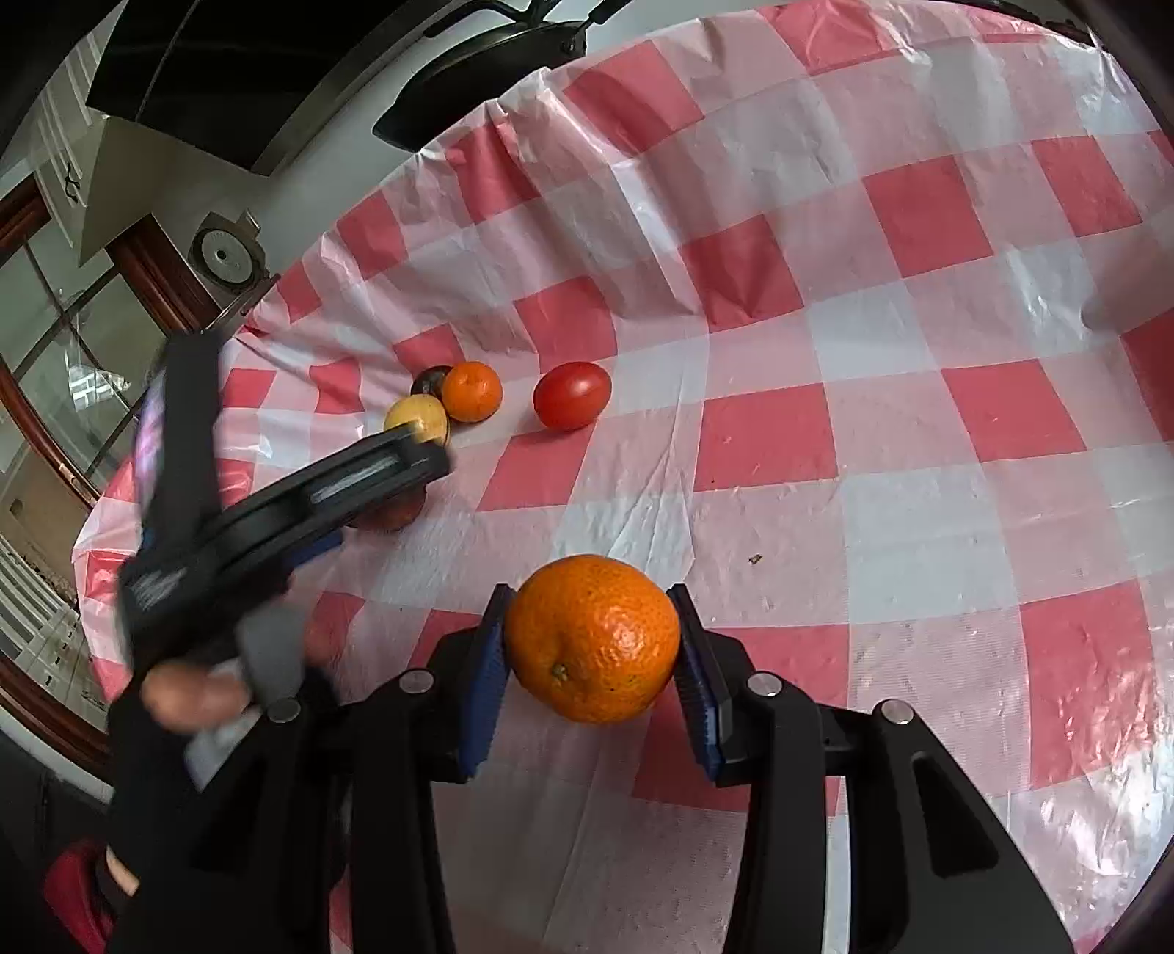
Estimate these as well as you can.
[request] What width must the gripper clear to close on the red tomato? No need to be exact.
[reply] Somewhere near 4 cm.
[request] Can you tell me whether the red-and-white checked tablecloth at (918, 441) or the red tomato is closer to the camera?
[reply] The red-and-white checked tablecloth sits closer.
